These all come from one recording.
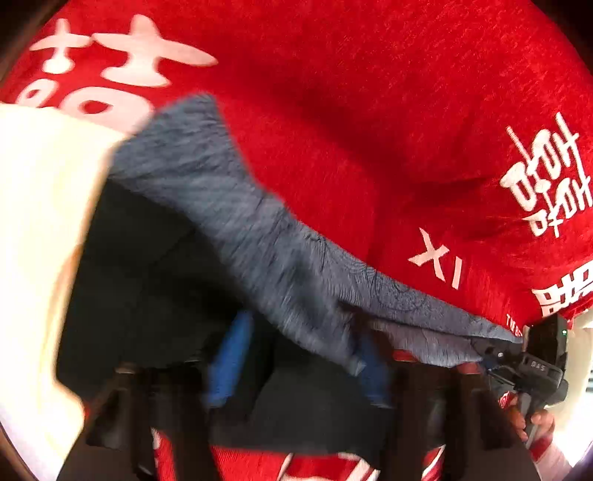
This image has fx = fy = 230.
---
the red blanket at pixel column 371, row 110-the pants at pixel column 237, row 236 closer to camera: pants
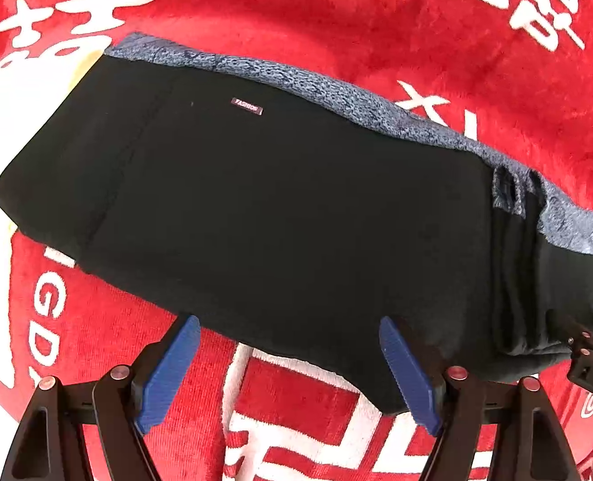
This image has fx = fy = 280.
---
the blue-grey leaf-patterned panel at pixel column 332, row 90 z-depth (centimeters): 18.4
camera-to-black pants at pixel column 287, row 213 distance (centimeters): 17.4
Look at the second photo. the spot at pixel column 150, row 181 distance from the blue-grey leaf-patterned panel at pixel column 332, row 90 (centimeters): 14.3
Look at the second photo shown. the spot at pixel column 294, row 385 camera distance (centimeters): 16.2
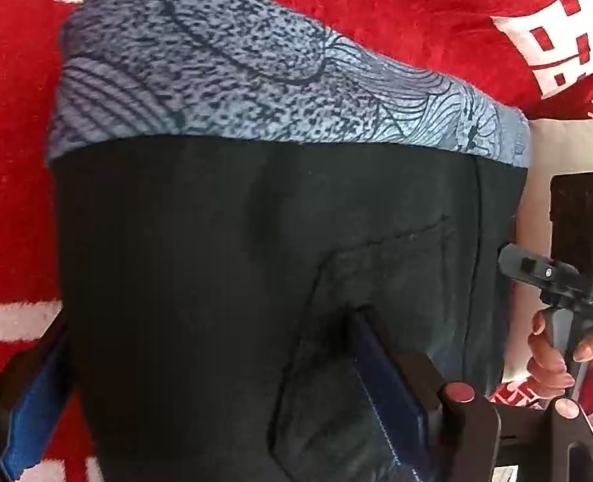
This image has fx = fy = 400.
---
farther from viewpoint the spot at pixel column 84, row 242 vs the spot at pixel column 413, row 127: spot at pixel column 413, row 127
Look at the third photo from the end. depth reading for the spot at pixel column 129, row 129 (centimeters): 11.4
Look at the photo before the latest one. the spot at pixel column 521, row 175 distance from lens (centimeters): 16.8
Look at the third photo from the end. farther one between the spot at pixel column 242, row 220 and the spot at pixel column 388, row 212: spot at pixel column 388, row 212
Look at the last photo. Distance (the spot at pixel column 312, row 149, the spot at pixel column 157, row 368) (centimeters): 6.5
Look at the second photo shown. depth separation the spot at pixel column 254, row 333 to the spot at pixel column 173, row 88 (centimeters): 2.9
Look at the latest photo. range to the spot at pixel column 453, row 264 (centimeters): 16.7
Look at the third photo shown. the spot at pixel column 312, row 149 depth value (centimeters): 10.2
